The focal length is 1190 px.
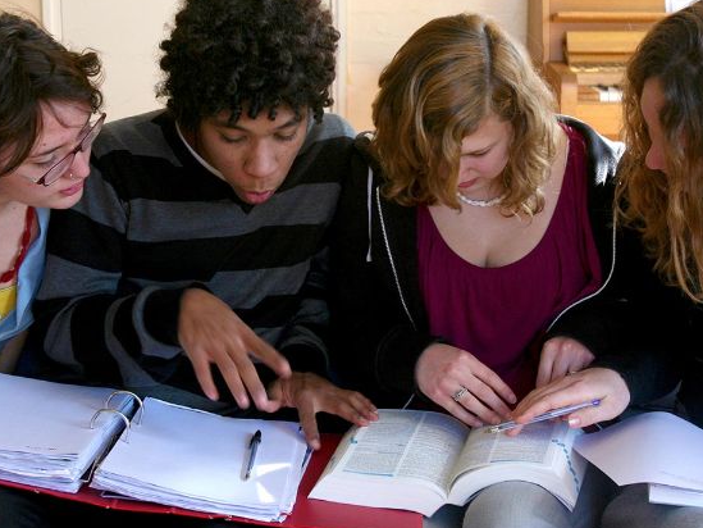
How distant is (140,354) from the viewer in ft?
5.38

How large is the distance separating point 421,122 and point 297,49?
191mm

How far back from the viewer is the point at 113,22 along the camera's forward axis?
12.6 ft

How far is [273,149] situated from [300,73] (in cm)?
11

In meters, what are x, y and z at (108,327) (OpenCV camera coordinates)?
(-0.34, 0.09, 1.64)

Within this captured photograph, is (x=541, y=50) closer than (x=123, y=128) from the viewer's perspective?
No

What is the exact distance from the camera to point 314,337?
1.74 m

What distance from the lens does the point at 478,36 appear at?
160 centimetres

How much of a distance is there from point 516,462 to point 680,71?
50cm

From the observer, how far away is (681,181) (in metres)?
1.44

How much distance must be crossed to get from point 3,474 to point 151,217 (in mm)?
449

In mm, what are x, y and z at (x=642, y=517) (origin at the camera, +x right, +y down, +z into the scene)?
(349, 304, 1441)

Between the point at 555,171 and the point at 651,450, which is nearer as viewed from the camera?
the point at 651,450

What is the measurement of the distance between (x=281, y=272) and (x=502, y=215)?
331mm

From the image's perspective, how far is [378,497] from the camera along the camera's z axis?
143cm

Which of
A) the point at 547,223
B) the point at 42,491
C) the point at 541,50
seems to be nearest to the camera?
the point at 42,491

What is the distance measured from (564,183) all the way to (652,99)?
0.28 metres

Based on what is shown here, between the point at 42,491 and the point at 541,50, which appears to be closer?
the point at 42,491

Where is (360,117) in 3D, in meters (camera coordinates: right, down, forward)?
(0.03, -0.49, 3.98)

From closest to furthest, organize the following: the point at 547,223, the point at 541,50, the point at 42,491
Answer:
the point at 42,491
the point at 547,223
the point at 541,50

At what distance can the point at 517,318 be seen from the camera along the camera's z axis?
169cm

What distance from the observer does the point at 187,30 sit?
5.09 ft

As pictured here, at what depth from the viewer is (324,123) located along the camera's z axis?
180 centimetres
